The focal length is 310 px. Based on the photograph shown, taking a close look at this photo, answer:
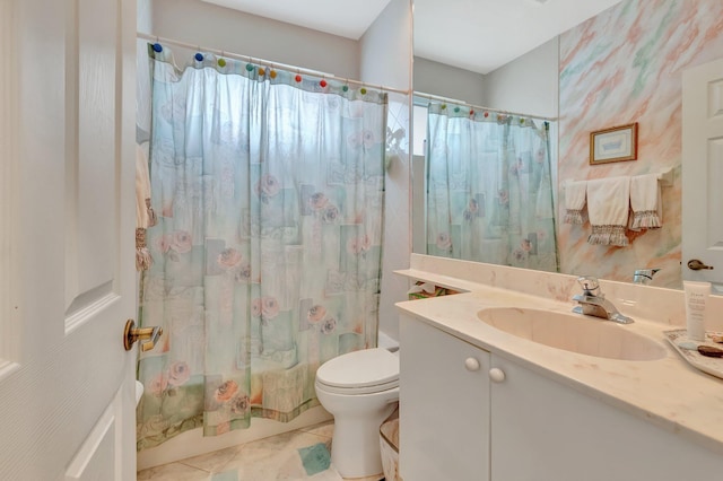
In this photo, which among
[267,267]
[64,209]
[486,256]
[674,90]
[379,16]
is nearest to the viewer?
[64,209]

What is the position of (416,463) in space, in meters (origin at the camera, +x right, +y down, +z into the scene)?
(0.16, 0.67, 0.94)

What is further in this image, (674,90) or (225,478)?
(225,478)

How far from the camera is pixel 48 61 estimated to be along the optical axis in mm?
371

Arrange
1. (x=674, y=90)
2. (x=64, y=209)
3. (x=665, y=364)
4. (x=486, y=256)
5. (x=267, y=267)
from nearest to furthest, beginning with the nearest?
(x=64, y=209) → (x=665, y=364) → (x=674, y=90) → (x=486, y=256) → (x=267, y=267)

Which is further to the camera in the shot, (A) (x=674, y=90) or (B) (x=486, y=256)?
(B) (x=486, y=256)

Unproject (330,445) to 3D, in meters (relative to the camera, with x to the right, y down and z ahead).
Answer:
(-0.16, 1.09, 1.67)

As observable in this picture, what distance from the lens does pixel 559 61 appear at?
3.63 feet

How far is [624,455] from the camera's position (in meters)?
0.49

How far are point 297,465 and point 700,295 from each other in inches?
65.5

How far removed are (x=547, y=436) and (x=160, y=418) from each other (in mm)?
1644

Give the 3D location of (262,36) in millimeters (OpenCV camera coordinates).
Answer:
(-677, -1396, 2150)

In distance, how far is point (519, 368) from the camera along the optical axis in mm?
650

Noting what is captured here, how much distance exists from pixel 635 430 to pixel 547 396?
0.13 meters

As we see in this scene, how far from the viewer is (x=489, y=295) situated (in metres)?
1.16

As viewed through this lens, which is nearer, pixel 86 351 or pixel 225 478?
pixel 86 351

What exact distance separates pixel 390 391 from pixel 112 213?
128 centimetres

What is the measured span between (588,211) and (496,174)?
0.47m

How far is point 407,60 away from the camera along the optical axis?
1813mm

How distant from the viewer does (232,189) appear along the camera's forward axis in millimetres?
1554

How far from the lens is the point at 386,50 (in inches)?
80.0

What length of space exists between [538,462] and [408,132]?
1.62 meters

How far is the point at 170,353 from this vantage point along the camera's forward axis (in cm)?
149
